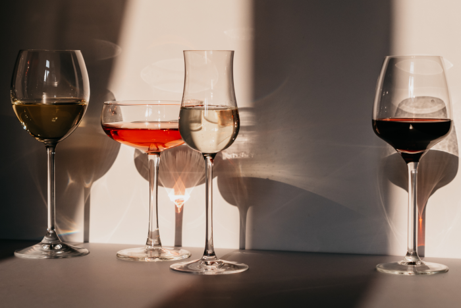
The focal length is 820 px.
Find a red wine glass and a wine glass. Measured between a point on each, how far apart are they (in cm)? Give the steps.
Red wine glass: pixel (412, 133), depth ~ 74.7 cm
Wine glass: pixel (209, 135), depth ~ 74.4 cm
Offset in the image plane ~ 18.5 cm
Depth offset = 74.7 - 74.4 = 0.3 cm
Straight-line distance = sqrt(offset in the image plane**2 + depth offset**2) = sqrt(18.5**2 + 0.3**2) = 18.5 cm
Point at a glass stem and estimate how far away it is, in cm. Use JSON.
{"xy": [209, 208], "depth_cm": 76.1}
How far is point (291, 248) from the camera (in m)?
0.86
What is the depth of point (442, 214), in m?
0.82
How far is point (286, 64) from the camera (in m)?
0.85
